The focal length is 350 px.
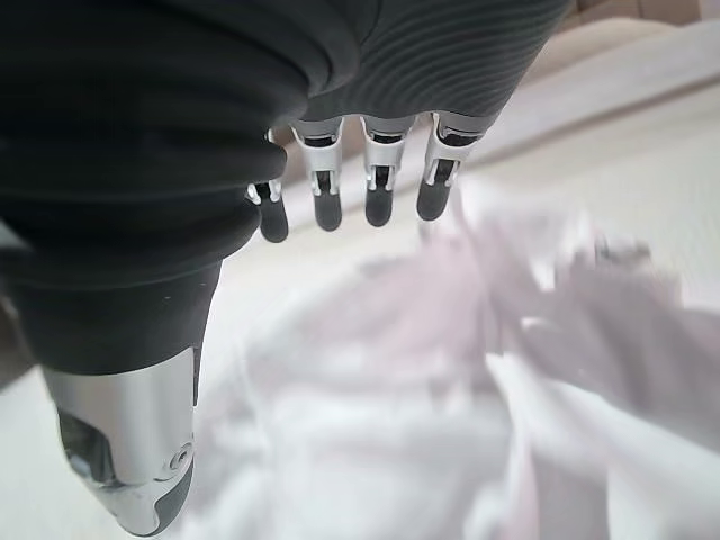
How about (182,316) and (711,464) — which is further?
(711,464)

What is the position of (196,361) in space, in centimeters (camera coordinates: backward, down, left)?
(-8.3, 1.7, 3.4)

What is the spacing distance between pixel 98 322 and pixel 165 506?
0.064 meters

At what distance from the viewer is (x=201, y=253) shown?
0.063 m

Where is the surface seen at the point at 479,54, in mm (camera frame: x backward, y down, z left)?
(-72, -47, -28)

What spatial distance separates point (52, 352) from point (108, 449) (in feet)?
0.081

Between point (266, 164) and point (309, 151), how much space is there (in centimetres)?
8.5

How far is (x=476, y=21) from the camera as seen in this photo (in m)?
0.065

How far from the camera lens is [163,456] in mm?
81

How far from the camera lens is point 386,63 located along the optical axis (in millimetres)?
76

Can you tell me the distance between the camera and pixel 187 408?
8.3cm

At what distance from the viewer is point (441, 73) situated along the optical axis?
79 millimetres

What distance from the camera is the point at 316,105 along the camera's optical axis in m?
0.095

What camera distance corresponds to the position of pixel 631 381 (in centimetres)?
23.7

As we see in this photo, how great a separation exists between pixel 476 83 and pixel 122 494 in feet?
0.410

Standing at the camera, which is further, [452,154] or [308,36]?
[452,154]

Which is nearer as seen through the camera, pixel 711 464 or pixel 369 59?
pixel 369 59
